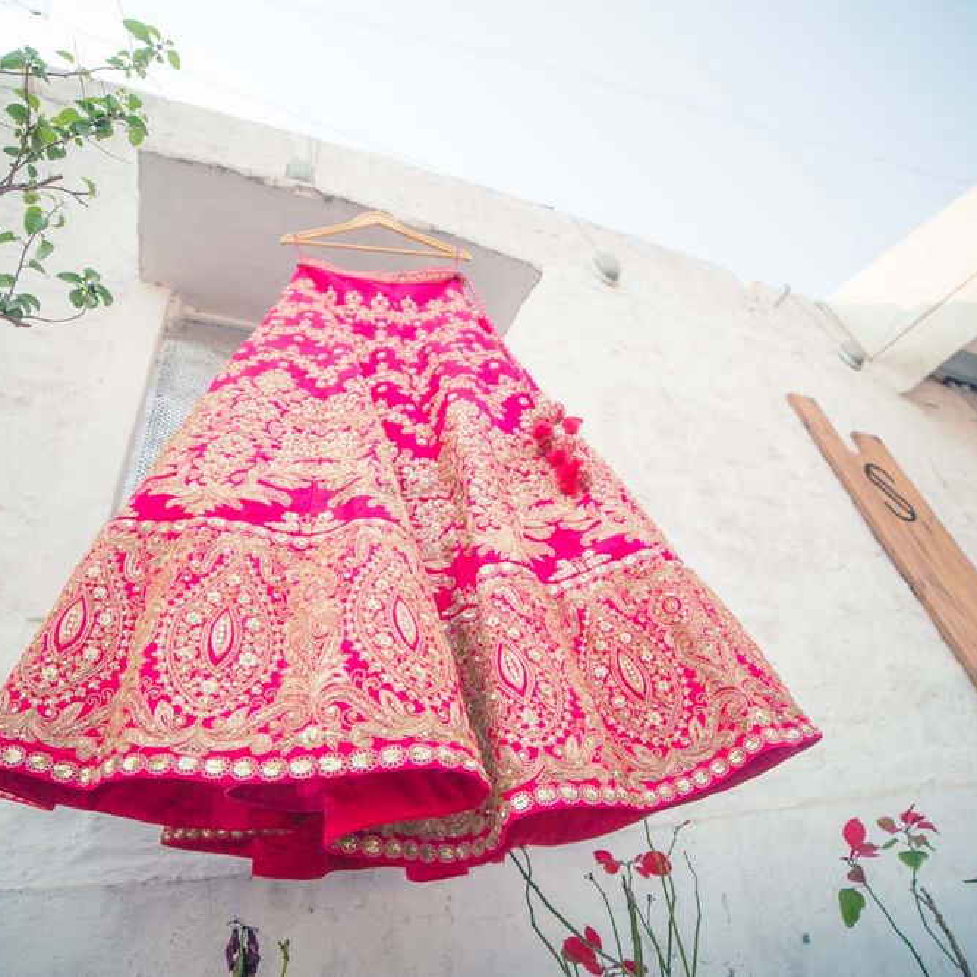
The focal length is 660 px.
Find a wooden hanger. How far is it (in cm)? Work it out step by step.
Location: (375, 221)
Endpoints: (280, 238), (470, 255)
Apparent size = sqrt((470 - 280)^2 + (255 - 238)^2) = 191 px
Actual size ≈ 44.5 cm
Depth = focal length * actual size / apparent size = 660 * 44.5 / 191 = 153.8 cm
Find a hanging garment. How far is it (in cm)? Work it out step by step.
Location: (380, 618)
Endpoints: (40, 630), (731, 618)
Apparent size = sqrt((731 - 40)^2 + (630 - 618)^2) = 691 px
Actual size ≈ 88.5 cm
Depth = focal length * actual size / apparent size = 660 * 88.5 / 691 = 84.5 cm
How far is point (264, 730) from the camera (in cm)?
70.6
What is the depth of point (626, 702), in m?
0.883
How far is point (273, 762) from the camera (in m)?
0.680
